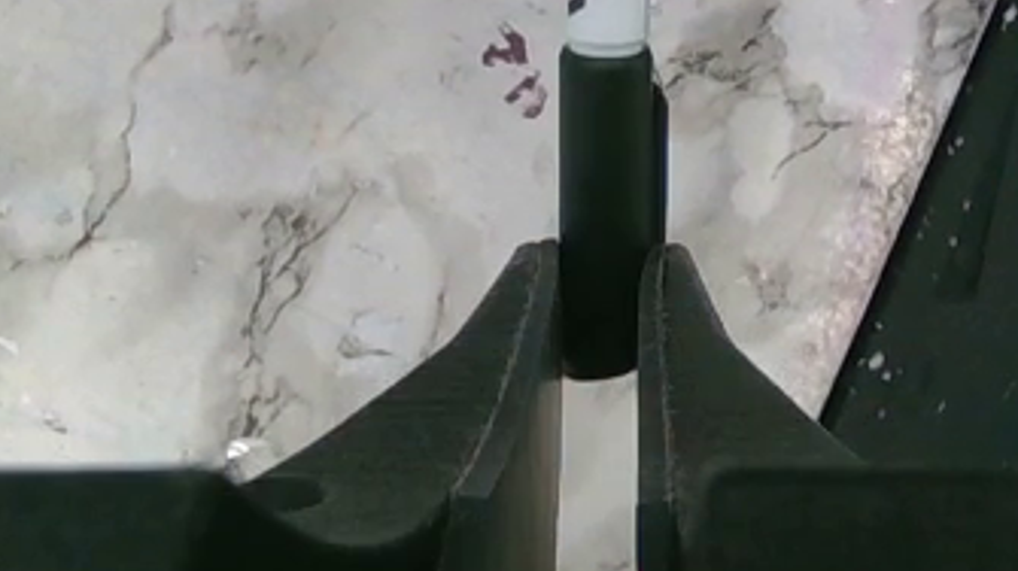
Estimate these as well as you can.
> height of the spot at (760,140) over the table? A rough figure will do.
0.00 m
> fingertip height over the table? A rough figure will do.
0.10 m
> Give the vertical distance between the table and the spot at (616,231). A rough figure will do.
0.10 m
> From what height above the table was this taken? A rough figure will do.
0.24 m
